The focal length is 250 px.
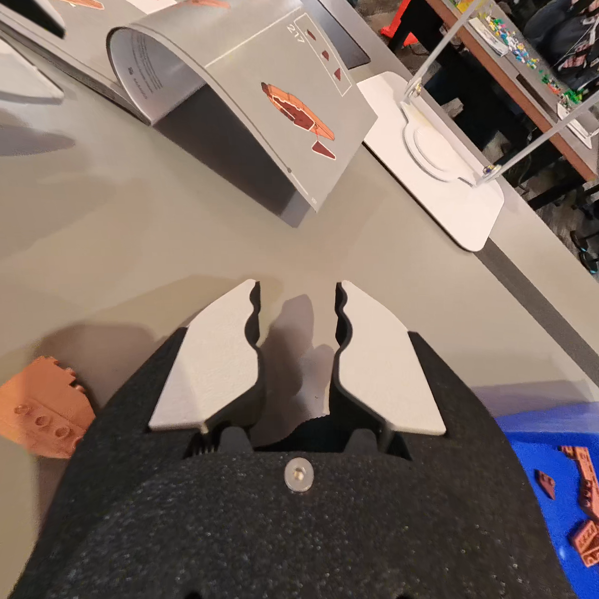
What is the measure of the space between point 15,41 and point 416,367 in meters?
0.285

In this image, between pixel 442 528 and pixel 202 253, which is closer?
pixel 442 528

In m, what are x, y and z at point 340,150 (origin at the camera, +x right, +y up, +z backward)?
(0.030, 0.110, -0.186)

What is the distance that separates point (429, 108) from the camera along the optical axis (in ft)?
1.095

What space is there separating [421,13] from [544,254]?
57.84 inches

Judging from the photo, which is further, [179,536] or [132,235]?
[132,235]

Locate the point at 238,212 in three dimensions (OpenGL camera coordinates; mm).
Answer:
(-43, 61, -176)

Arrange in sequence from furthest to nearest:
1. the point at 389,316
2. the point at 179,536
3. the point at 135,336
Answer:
the point at 135,336, the point at 389,316, the point at 179,536

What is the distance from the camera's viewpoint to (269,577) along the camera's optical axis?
0.125 ft

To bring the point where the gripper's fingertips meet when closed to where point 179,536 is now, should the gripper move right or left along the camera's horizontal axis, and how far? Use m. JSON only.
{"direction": "left", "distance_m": 0.019}

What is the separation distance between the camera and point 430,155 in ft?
0.924

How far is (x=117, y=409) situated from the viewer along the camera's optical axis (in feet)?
0.212

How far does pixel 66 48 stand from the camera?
157 millimetres

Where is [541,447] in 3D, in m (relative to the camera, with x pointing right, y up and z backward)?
(0.204, -0.125, -0.212)

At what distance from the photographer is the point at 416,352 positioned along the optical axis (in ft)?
0.278

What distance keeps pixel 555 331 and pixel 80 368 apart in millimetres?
428

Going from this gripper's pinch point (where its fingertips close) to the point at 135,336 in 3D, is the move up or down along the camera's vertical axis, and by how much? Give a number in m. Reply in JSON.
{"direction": "down", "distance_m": 0.027}

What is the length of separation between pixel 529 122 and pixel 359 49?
5.031ft

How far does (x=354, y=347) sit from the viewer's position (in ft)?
0.281

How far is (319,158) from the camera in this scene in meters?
0.172

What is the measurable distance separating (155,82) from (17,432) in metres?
0.207

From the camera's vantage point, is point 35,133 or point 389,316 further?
point 35,133

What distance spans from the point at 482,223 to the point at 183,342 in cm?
34.3

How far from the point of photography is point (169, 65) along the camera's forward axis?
17.1 cm

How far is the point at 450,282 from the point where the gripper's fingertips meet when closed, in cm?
17.6

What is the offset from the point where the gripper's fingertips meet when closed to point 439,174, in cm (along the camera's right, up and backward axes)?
(15.6, 13.1, -13.5)

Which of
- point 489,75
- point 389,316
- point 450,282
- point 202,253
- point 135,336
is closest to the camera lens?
point 389,316
